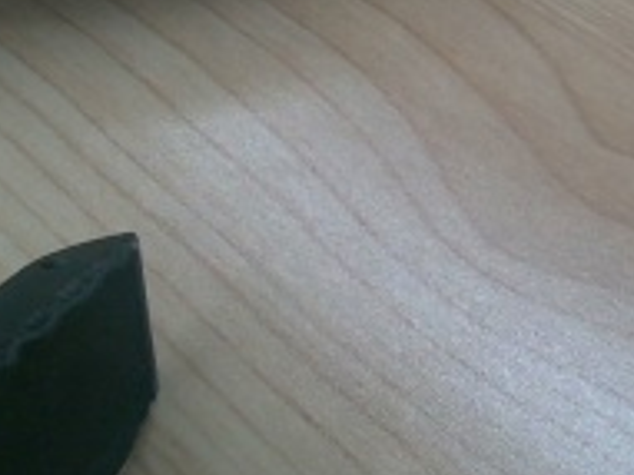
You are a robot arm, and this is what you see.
Question: Which has the larger depth value, the point at x=336, y=177 or the point at x=124, y=430? Reply in plain English.
Answer: I think the point at x=336, y=177.

Question: What's the spatial distance between the point at x=313, y=197 and the point at x=336, y=177? Reply in plain English.
Answer: My estimate is 0.5 cm.

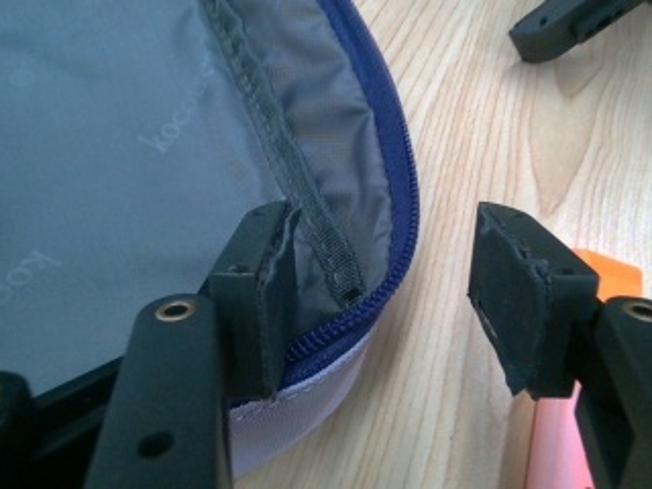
Question: Which has the larger depth value, the point at x=166, y=164 or the point at x=559, y=361? Reply in plain English.
Answer: I think the point at x=166, y=164.

Question: What's the spatial distance between the point at x=481, y=306 and the point at x=455, y=23? Reply in plain English.
Answer: My estimate is 13.3 cm.

